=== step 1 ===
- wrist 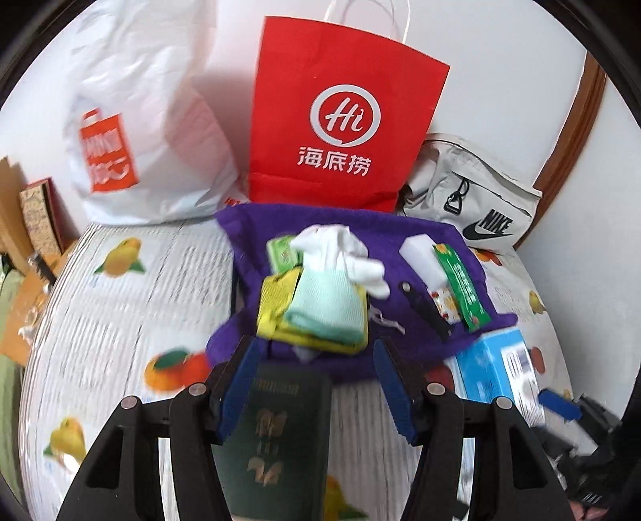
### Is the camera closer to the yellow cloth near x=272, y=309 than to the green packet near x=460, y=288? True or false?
True

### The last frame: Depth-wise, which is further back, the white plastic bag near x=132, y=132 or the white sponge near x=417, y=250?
The white sponge

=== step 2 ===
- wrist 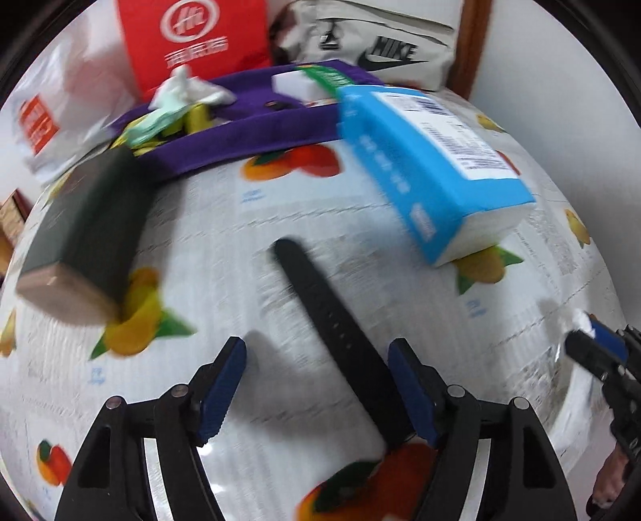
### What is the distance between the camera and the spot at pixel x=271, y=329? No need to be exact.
0.13 m

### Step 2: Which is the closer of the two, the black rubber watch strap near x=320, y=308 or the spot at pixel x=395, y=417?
The spot at pixel x=395, y=417

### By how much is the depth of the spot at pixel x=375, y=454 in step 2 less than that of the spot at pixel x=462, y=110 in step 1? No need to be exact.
0.23 m

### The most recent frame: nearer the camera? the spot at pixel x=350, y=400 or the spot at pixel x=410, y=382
The spot at pixel x=410, y=382

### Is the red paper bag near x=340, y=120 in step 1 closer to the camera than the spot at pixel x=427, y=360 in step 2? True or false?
False

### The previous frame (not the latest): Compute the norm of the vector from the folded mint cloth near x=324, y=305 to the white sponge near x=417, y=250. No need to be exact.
0.18 m

